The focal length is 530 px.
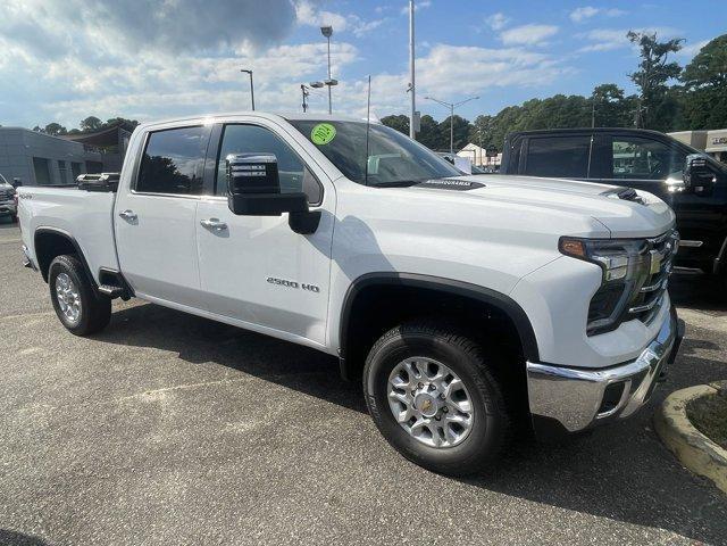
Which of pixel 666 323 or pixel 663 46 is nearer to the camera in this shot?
pixel 666 323

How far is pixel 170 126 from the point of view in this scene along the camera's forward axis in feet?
13.3

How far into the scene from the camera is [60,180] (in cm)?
3588

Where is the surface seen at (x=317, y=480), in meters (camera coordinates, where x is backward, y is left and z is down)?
(-2.78, 0.24, 1.09)

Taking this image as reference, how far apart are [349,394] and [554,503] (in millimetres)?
1625

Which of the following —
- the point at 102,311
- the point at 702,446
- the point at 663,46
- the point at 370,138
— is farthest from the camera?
the point at 663,46

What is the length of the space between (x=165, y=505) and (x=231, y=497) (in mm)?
317

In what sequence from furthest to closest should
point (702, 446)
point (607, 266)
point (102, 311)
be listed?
point (102, 311) > point (702, 446) > point (607, 266)

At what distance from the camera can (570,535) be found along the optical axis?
2.36 metres

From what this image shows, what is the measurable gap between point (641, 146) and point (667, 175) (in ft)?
1.46

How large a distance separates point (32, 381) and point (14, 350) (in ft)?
3.11

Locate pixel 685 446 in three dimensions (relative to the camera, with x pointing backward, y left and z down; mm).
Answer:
(-2836, -1729, 930)

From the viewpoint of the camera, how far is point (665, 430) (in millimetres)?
3049

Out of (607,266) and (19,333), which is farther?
(19,333)

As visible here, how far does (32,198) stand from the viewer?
5199mm

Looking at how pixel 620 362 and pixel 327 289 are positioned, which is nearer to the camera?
pixel 620 362

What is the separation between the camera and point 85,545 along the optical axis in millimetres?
2350

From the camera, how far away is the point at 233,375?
4.13 m

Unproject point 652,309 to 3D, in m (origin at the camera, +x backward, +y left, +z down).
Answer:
(-2.69, -1.47, 0.19)

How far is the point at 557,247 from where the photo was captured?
2.26m

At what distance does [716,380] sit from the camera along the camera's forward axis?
3.81m

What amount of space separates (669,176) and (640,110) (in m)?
79.2

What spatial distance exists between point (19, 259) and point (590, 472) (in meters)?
10.7
